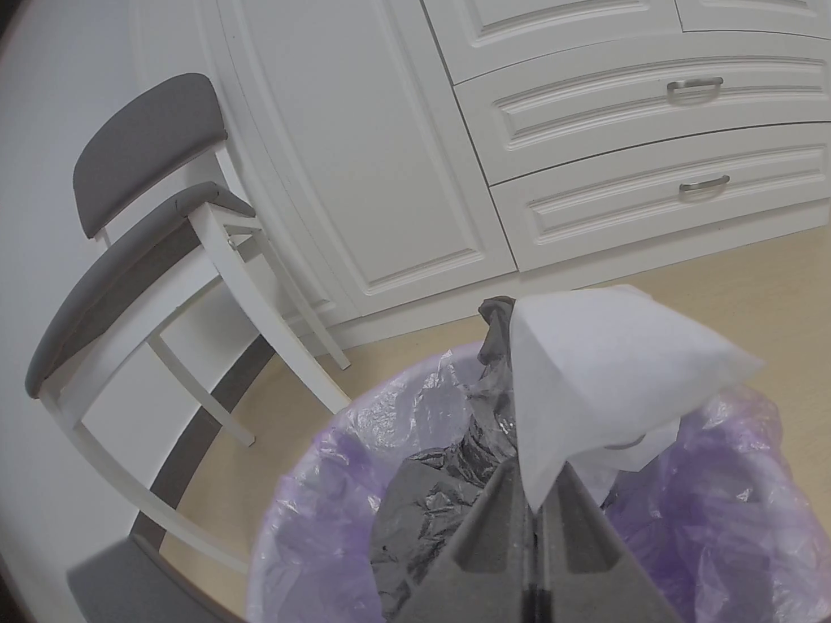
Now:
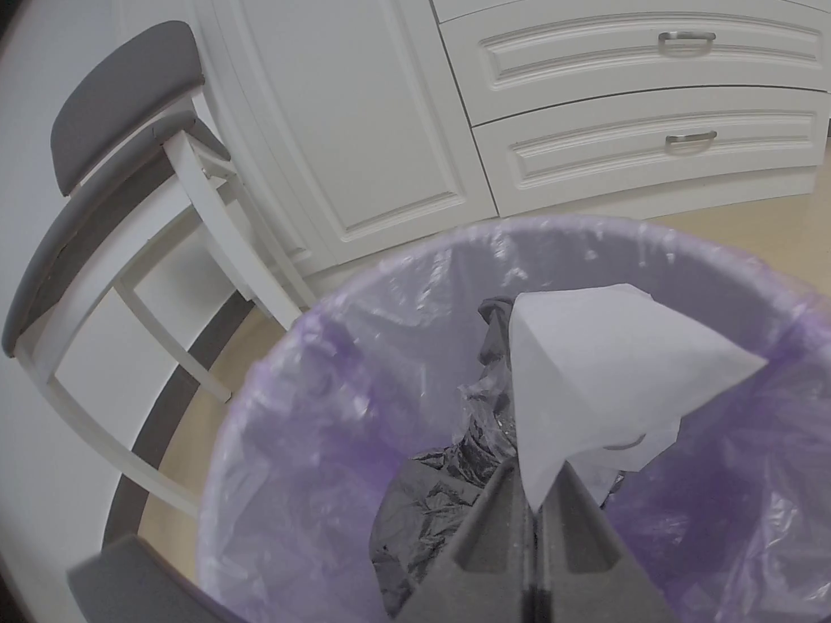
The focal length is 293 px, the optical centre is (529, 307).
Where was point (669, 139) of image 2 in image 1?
[682, 188]
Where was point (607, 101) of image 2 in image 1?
[619, 155]
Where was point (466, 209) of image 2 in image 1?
[486, 265]
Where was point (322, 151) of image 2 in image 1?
[344, 209]
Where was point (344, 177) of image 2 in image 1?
[366, 234]
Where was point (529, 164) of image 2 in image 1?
[546, 220]
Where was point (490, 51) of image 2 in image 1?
[504, 111]
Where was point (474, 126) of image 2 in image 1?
[491, 185]
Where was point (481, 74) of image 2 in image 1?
[496, 134]
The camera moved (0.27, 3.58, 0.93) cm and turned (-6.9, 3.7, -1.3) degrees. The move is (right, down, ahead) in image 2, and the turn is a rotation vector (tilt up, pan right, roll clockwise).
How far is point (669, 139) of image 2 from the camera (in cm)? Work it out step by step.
Same point in image 1: (682, 188)
Lens distortion: too large to triangulate
Depth by eye ~ 46.8 cm
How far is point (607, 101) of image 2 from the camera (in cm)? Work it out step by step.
Same point in image 1: (619, 155)
Lens distortion: too large to triangulate
Depth by eye ~ 42.9 cm
